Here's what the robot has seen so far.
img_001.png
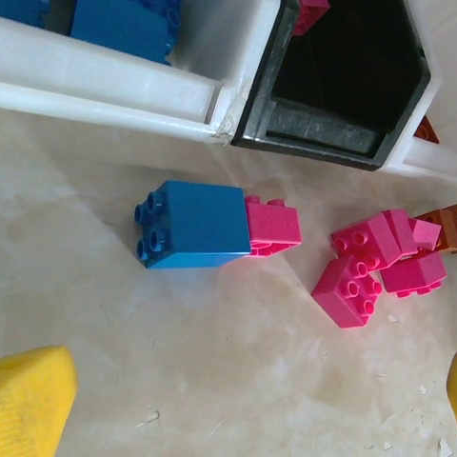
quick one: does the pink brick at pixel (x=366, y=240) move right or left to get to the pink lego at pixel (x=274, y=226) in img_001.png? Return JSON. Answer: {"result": "left"}
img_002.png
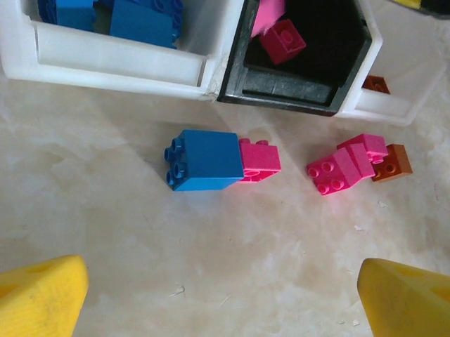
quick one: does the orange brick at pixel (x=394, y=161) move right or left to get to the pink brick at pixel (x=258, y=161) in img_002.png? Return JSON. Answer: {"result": "left"}
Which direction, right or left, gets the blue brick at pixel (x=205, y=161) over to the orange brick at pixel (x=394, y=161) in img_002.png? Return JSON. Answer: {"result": "right"}
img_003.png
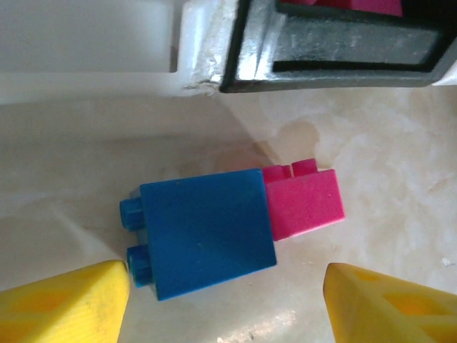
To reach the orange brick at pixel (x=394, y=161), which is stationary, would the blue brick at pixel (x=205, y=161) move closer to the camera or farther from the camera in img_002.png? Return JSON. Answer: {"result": "farther"}
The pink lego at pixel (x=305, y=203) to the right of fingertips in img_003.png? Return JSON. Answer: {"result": true}
